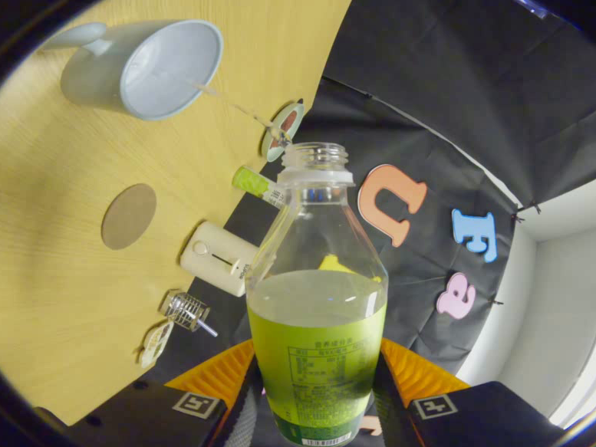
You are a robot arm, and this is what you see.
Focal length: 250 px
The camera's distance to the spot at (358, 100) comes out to 94 centimeters.
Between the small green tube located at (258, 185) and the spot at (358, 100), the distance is 73 centimeters.
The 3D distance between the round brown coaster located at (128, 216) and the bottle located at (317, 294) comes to 29 centimeters.
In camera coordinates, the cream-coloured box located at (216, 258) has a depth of 50 centimeters.
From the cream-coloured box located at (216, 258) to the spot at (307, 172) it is 45 centimeters.
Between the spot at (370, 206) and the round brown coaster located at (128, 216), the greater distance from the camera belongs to the spot at (370, 206).
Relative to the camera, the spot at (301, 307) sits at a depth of 9 centimeters.
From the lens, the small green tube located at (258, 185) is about 57 centimeters away.
